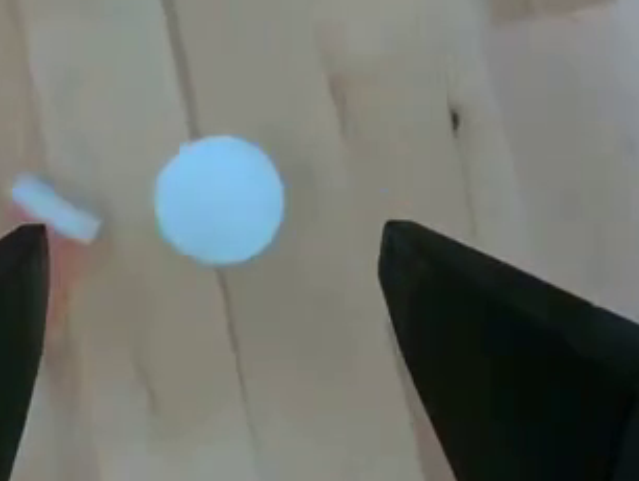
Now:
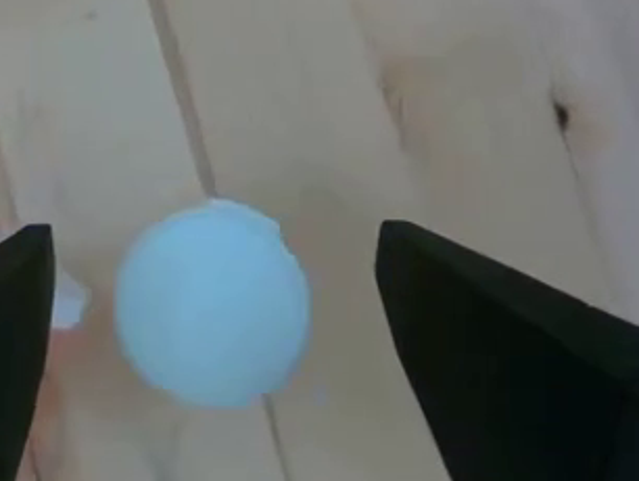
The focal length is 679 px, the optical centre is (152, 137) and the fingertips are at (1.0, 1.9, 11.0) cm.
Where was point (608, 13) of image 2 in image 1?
[492, 51]
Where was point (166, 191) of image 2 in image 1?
[164, 149]
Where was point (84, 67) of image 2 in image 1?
[108, 51]
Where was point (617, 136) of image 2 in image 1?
[493, 142]
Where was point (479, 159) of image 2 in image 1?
[396, 147]
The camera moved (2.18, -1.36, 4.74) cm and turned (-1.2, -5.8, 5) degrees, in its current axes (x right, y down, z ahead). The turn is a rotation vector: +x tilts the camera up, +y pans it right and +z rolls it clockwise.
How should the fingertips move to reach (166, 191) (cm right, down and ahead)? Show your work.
In image 1: (164, 149)
Lens distortion: small
With the camera's turn undone = (164, 149) rotated by (1.2, 5.8, -5) degrees = (233, 131)
Disparity in x = 233 - 166 = 67 px
Pixels from centre = 233 - 152 = 81 px
Depth = (focal length · move right - pixels from centre · move ahead) / disparity = (679 · 2.18 - 81 · 4.74) / 67 = (1480.22 - 383.94) / 67 = 1096.28 / 67 = 16.4 cm
Right of the camera = (x - centre x) · depth / focal length = (166 - 152) · 16.4 / 679 = 0.3 cm
Down from the camera = (y - centre y) · depth / focal length = (191 - 137) · 16.4 / 679 = 1.3 cm
Offset = (right, down, depth) - fingertips = (0.3, 1.3, 16.4) - (1.0, 1.9, 11.0) = (-0.7, -0.6, 5.4) cm
Between the fingers? no
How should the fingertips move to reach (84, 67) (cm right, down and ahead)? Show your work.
In image 1: (108, 51)
Lens distortion: small
With the camera's turn undone = (108, 51) rotated by (1.2, 5.8, -5) degrees = (169, 38)
Disparity in x = 169 - 84 = 85 px
Pixels from centre = 169 - 152 = 17 px
Depth = (focal length · move right - pixels from centre · move ahead) / disparity = (679 · 2.18 - 17 · 4.74) / 85 = (1480.22 - 80.58) / 85 = 1399.64 / 85 = 16.5 cm
Right of the camera = (x - centre x) · depth / focal length = (84 - 152) · 16.5 / 679 = -1.7 cm
Down from the camera = (y - centre y) · depth / focal length = (67 - 137) · 16.5 / 679 = -1.7 cm
Offset = (right, down, depth) - fingertips = (-1.7, -1.7, 16.5) - (1.0, 1.9, 11.0) = (-2.7, -3.6, 5.5) cm
Between the fingers? no
